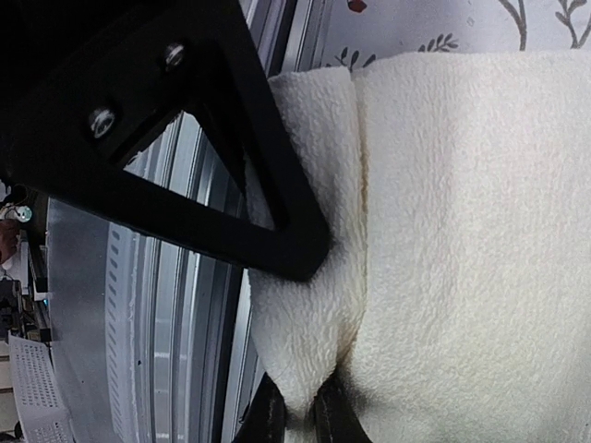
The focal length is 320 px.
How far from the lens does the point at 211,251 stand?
6.6cm

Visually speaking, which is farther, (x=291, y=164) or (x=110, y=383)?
(x=110, y=383)

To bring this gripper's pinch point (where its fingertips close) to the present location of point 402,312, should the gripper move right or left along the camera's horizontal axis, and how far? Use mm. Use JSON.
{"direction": "right", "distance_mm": 26}

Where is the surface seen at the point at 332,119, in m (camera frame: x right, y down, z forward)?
(0.010, -0.028, 0.084)

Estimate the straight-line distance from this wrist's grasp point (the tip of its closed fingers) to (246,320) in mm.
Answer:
61

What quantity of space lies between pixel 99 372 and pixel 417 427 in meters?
0.31

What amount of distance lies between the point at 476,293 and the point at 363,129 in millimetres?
53

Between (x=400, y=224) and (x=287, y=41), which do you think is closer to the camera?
(x=400, y=224)

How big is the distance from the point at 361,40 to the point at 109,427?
0.40 m

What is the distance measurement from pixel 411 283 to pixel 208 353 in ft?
0.41

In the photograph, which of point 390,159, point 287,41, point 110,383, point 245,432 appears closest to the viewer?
point 245,432

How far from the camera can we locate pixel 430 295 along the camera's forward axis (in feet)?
0.24

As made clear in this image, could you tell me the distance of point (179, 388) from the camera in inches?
6.05

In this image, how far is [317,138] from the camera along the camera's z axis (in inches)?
3.30

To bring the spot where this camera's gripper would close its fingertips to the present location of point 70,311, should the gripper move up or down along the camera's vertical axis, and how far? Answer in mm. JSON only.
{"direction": "down", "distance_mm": 67}

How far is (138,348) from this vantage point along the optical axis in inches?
7.25

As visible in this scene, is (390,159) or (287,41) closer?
(390,159)

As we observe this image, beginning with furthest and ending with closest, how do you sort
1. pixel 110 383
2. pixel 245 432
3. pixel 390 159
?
pixel 110 383
pixel 390 159
pixel 245 432

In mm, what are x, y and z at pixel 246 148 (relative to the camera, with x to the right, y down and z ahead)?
(-13, -18, 76)

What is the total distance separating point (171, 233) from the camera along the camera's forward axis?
0.06 meters

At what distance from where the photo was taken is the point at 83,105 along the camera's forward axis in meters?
0.04

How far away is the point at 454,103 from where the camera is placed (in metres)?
0.07

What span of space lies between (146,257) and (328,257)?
5.38 inches

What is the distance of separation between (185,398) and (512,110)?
19.5 centimetres

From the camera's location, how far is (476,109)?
67 millimetres

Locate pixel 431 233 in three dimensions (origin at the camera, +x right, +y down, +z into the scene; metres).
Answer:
(0.033, 0.003, 0.073)

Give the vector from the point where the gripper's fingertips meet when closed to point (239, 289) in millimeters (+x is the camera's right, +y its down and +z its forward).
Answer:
(-30, -17, 60)
